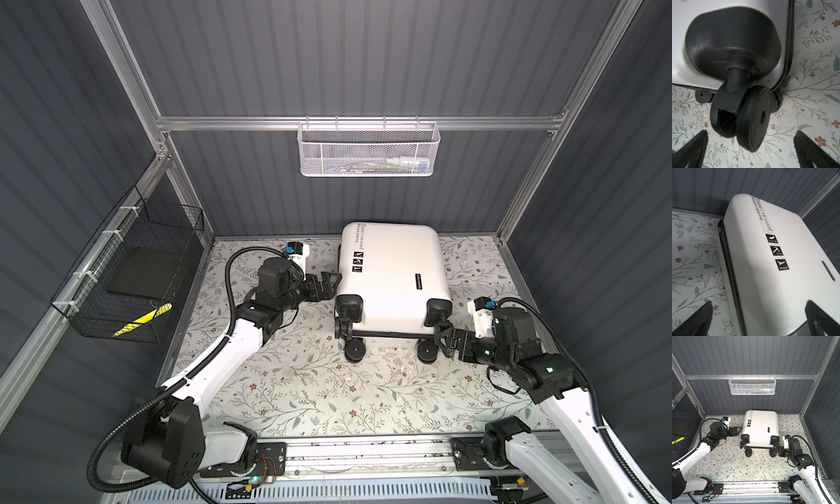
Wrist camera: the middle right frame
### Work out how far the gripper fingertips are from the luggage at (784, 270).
Around 8.9 centimetres

